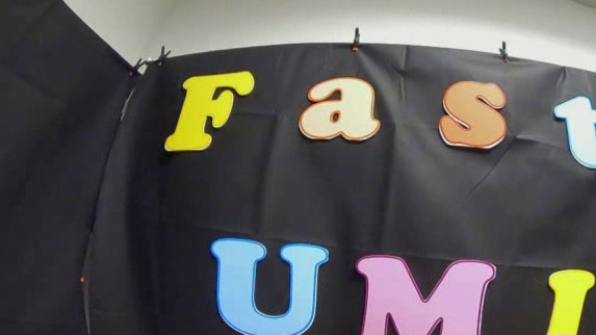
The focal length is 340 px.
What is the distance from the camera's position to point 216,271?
92.2 cm

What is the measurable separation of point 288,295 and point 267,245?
169 mm

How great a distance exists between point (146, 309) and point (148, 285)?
0.315ft

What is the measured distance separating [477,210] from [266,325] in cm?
68.4

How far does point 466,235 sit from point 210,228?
732mm

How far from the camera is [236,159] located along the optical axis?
1.021 m

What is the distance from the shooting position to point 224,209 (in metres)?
0.976

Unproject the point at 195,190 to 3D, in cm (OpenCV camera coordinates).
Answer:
(-33.0, 7.4, 102.5)

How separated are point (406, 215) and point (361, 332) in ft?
1.226

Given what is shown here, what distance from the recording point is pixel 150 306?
3.266ft

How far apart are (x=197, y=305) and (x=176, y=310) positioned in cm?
8.9

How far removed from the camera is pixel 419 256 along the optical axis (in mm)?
778

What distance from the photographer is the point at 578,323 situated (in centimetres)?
56.9

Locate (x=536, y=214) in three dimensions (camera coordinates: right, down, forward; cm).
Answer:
(63.1, 12.9, 71.5)

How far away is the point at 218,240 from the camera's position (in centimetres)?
94.1

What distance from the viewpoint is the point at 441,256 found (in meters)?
0.761

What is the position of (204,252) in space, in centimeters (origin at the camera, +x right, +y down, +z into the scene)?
(-29.2, 27.6, 95.1)

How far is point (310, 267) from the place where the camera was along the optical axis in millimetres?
841
